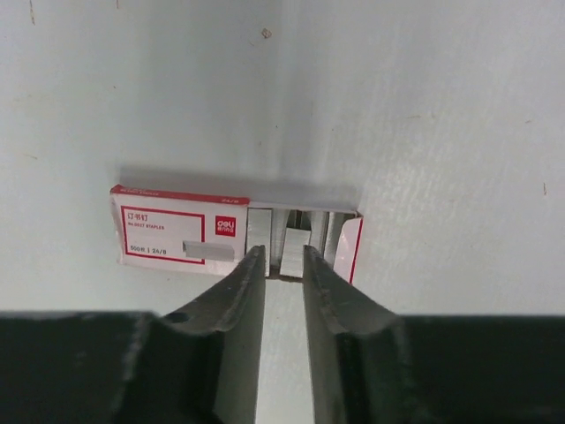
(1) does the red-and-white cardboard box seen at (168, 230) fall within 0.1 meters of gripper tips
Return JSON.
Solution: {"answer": true}
